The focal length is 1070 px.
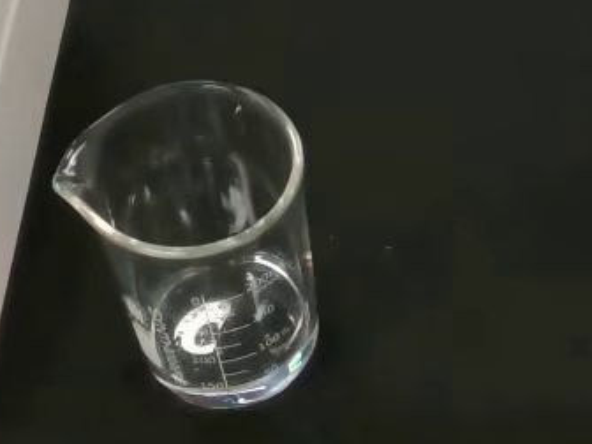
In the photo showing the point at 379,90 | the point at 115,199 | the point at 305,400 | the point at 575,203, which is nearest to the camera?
the point at 115,199

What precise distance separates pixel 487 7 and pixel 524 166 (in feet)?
0.311

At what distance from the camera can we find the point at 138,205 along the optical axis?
0.348 m

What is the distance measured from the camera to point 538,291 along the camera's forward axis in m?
0.389

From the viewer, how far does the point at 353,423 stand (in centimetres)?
36.2

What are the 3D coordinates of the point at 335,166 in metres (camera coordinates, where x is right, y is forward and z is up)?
(0.016, 0.434, 0.022)

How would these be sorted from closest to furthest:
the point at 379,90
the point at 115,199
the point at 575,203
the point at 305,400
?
the point at 115,199 < the point at 305,400 < the point at 575,203 < the point at 379,90

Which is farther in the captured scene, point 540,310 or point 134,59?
point 134,59

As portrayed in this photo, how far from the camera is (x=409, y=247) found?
0.406 meters

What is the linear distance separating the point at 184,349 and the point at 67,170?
0.067 m

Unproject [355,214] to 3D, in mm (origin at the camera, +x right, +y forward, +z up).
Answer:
(23, 419, 3)

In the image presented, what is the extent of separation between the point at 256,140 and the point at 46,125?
153 mm

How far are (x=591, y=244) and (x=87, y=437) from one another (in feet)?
0.642

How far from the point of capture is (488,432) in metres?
0.356

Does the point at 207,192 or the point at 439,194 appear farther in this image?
the point at 439,194

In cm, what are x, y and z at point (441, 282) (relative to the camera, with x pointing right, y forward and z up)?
(5.4, 39.5, -2.3)

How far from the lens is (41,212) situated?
430mm

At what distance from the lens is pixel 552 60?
1.514 feet

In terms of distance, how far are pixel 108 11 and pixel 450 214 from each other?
193mm

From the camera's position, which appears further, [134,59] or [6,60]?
[134,59]

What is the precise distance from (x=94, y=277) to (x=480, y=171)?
0.511 feet

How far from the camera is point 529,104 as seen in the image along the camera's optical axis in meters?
0.447

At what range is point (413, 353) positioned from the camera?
0.378 meters
